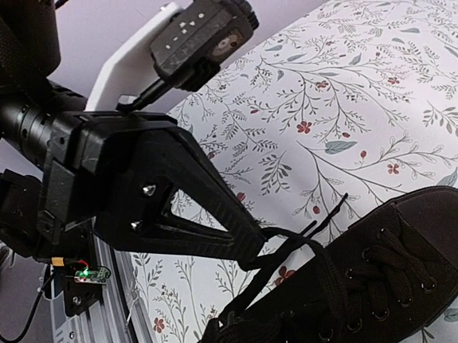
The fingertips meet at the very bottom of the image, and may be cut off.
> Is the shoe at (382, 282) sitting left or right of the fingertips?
right
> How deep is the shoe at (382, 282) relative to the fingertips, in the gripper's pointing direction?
30 millimeters
